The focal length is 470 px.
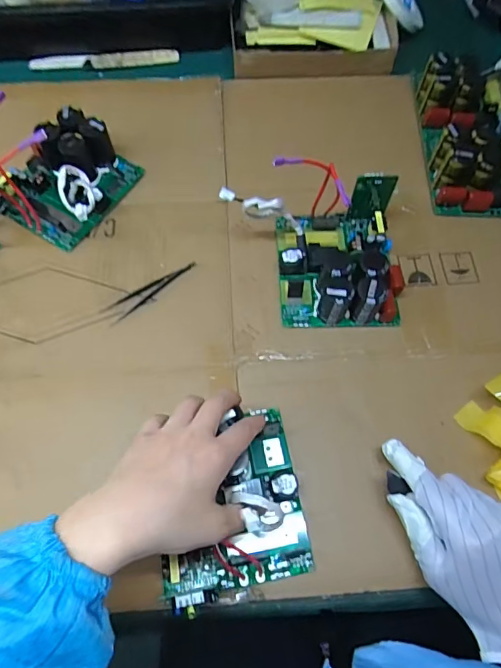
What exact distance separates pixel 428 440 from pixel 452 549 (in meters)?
0.112

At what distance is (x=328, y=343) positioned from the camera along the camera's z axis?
0.470m

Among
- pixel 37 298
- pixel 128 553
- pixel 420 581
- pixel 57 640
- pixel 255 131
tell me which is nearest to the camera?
pixel 57 640

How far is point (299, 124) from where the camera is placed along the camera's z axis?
613 mm

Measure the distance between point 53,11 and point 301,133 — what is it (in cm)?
36.2

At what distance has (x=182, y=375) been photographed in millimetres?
452

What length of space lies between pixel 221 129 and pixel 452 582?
1.770 feet

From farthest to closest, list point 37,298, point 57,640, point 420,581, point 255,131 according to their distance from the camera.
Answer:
1. point 255,131
2. point 37,298
3. point 420,581
4. point 57,640

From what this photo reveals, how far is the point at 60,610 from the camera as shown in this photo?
0.763ft

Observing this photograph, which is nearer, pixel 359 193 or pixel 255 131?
pixel 359 193

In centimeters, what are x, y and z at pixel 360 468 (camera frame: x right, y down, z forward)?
(10.0, 12.2, 42.4)

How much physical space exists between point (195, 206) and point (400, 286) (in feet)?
0.818

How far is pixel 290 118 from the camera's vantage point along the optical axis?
60.9 cm

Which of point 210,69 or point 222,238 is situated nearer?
point 222,238

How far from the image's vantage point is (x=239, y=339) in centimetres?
46.9

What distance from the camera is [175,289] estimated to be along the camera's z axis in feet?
1.620

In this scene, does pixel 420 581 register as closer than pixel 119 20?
Yes

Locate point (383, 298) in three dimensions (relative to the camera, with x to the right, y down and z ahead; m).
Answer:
(0.124, -0.033, 0.436)

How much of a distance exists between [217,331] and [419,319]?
20.7 centimetres

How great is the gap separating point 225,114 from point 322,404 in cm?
39.3

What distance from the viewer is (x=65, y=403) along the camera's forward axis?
0.433m

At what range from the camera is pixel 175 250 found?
1.705 feet

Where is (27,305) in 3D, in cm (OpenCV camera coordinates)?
(-22.9, -2.9, 47.8)
